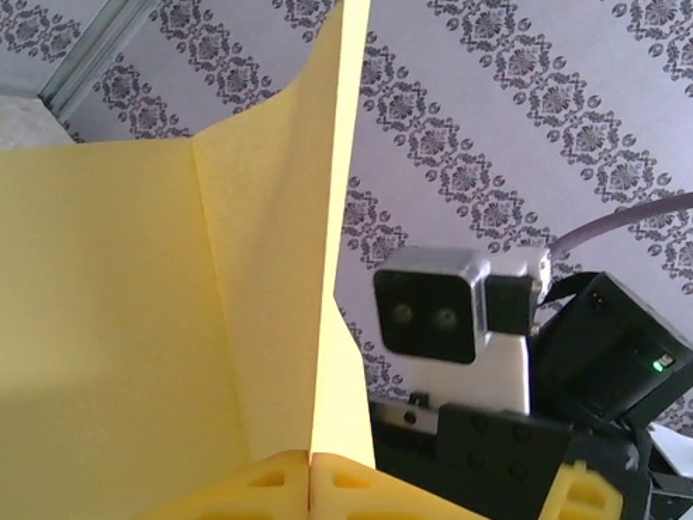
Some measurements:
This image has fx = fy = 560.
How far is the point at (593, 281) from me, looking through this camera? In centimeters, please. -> 27.6 centimeters
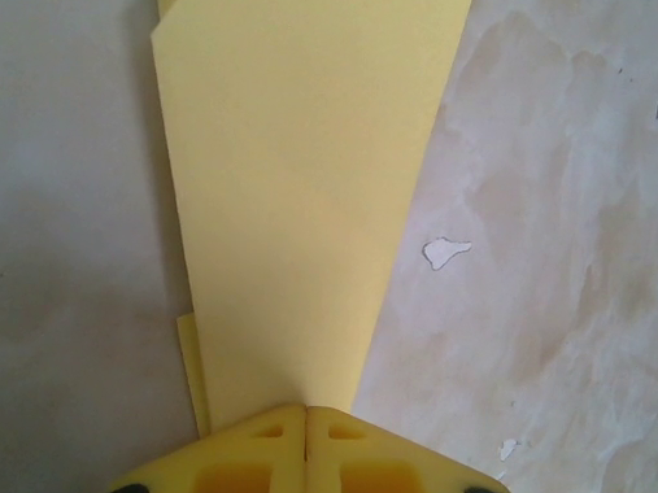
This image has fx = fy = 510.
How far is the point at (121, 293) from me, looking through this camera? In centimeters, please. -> 6.9 centimeters
